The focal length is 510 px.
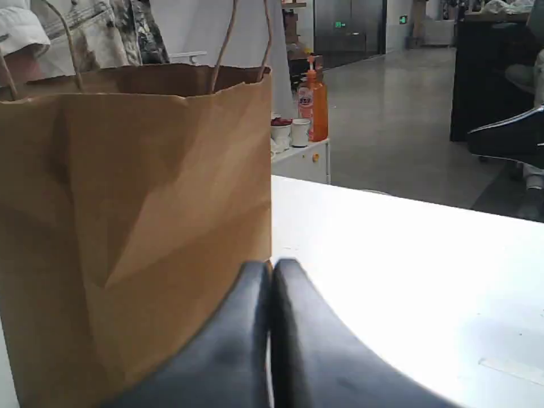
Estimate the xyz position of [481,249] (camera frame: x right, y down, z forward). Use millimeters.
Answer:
(269, 57, 668)

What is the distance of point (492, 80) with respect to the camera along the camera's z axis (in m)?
3.17

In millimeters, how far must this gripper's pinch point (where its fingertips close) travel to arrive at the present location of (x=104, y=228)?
208

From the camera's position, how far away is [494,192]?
2697 millimetres

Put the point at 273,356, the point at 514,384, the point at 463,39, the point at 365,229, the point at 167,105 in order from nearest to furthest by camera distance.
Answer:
the point at 273,356, the point at 167,105, the point at 514,384, the point at 365,229, the point at 463,39

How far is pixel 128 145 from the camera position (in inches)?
11.53

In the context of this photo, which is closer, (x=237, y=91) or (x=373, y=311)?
(x=237, y=91)

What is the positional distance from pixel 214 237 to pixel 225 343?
30.1 centimetres

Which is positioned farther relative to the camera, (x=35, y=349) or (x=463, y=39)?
(x=463, y=39)

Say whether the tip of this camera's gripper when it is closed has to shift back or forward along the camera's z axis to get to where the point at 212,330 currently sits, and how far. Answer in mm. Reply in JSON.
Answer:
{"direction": "back", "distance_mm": 39}

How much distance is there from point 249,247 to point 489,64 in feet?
10.42

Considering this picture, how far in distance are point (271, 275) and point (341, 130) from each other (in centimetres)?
401.7

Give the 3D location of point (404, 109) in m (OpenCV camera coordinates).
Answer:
(1.183, -0.845, 4.559)

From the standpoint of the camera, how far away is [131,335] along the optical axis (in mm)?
340

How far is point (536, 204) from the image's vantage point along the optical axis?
253.0 cm

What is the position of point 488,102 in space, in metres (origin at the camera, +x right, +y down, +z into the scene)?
(1.373, -0.643, 3.253)

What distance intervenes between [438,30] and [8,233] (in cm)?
709.6

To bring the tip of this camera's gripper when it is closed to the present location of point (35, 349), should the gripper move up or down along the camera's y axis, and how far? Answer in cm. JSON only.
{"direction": "down", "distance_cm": 7.6}

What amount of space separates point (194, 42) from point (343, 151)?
6.835 ft

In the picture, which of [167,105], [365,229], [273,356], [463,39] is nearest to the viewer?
[273,356]

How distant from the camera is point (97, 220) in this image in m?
0.30

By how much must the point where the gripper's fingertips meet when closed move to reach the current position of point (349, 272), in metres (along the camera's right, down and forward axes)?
(0.095, 0.061, 0.502)

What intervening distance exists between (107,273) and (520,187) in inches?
110.77

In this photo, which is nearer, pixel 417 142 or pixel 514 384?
pixel 514 384

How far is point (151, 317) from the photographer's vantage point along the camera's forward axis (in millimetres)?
347

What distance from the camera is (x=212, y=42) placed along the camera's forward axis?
64.28 inches

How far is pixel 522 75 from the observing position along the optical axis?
285.8cm
